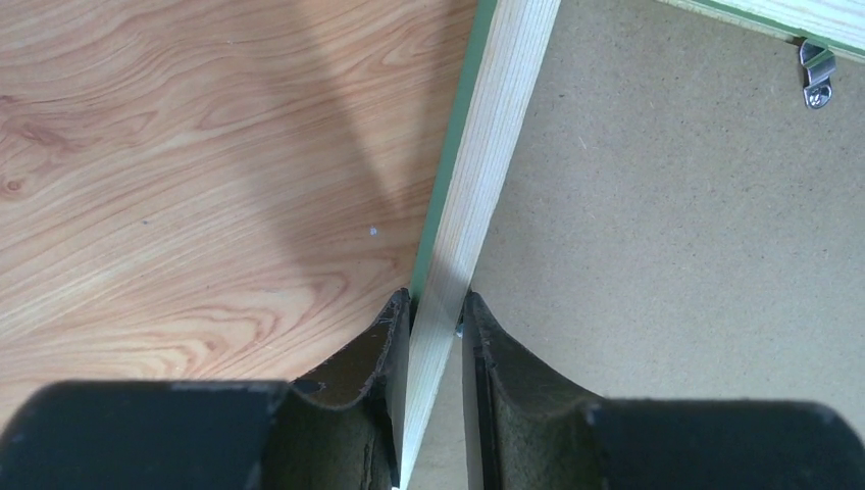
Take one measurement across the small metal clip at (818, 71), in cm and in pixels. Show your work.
True size: about 2.0 cm
Opposite edges: (816, 42), (822, 106)
Size in the image = sqrt((822 - 816)^2 + (106 - 42)^2) = 64 px
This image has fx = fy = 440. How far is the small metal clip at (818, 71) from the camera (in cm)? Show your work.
Distance = focal length * true size / size in the image = 440 * 2.0 / 64 = 13.8 cm
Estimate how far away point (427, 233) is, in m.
0.139
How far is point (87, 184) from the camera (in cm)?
12.5
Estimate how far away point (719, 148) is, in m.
0.139
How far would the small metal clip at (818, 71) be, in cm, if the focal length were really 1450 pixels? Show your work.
Distance = focal length * true size / size in the image = 1450 * 2.0 / 64 = 45.3 cm
